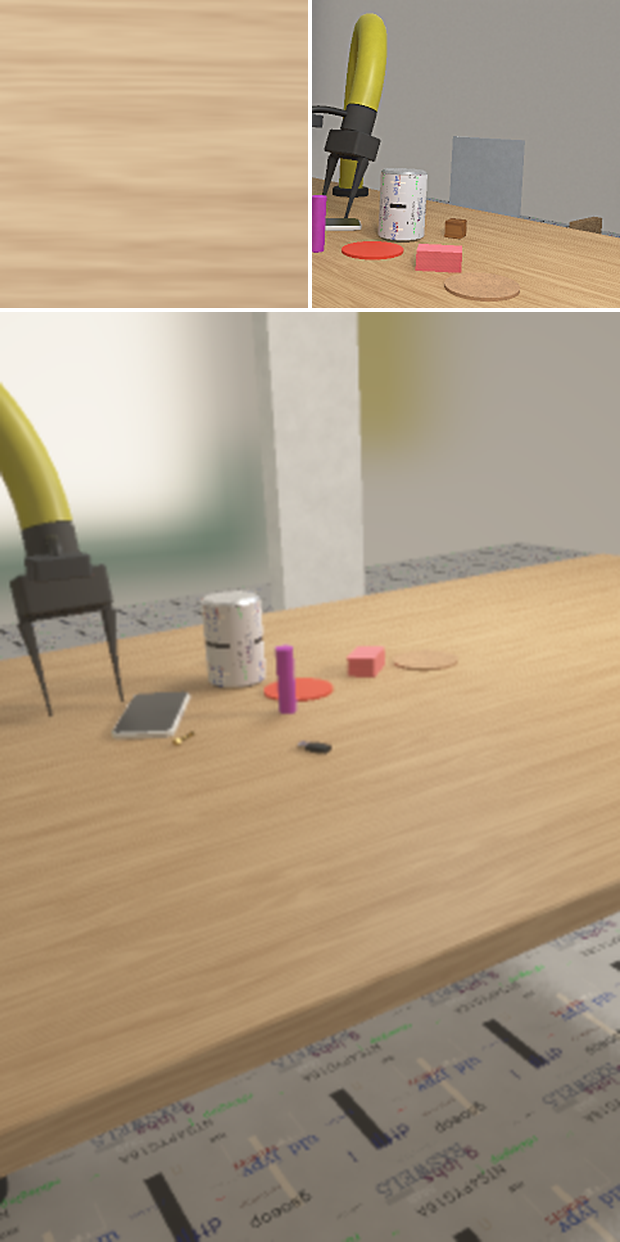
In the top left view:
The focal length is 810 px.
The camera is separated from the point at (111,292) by 6.7 inches.
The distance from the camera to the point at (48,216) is 6.6 inches.
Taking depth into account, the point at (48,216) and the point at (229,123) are 1.7 inches apart.
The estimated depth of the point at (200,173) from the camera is 6.8 inches.
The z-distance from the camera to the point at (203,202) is 6.8 inches.
